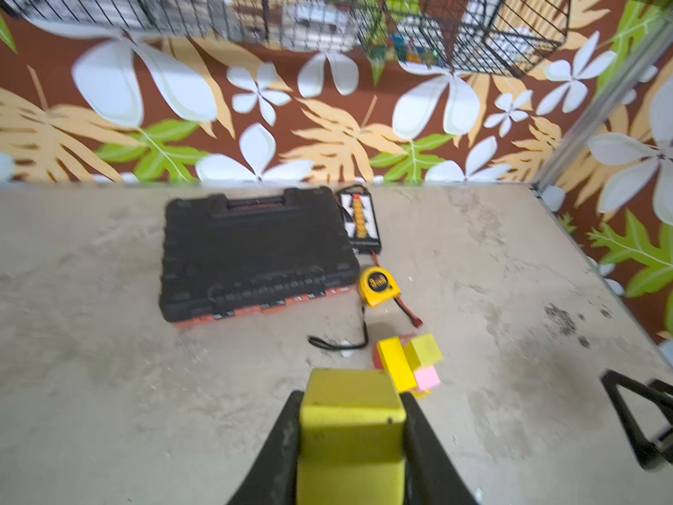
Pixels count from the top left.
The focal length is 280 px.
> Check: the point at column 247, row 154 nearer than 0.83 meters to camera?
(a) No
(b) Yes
b
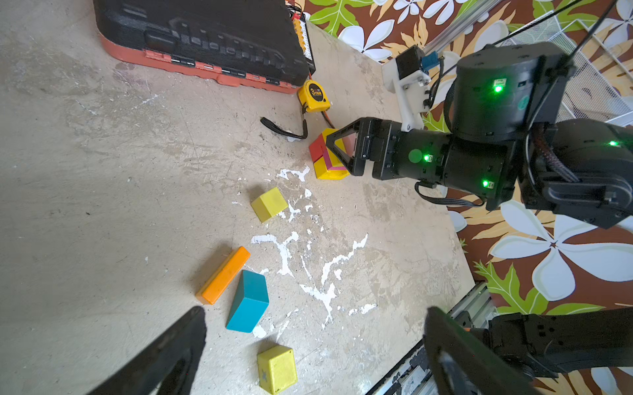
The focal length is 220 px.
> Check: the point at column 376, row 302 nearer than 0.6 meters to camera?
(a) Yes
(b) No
a
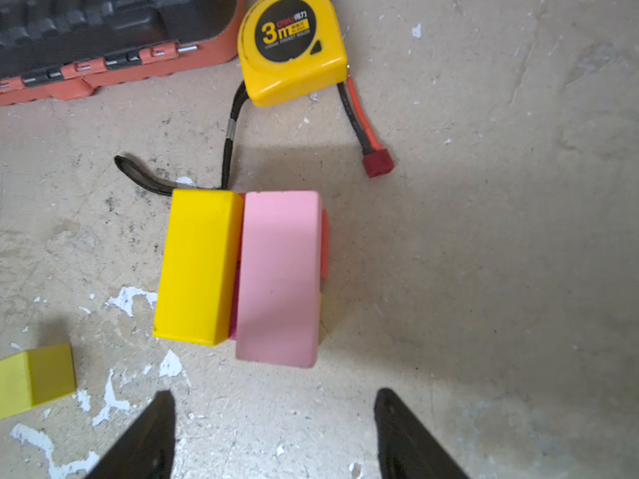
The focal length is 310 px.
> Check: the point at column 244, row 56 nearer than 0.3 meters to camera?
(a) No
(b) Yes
b
